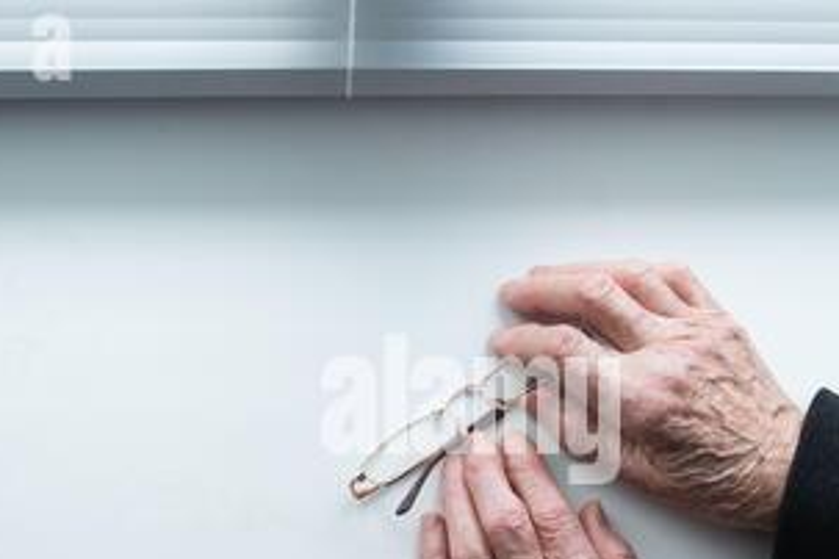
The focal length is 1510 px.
1. Guess how far the folded eyeglasses is from the lens.
around 82.4 cm
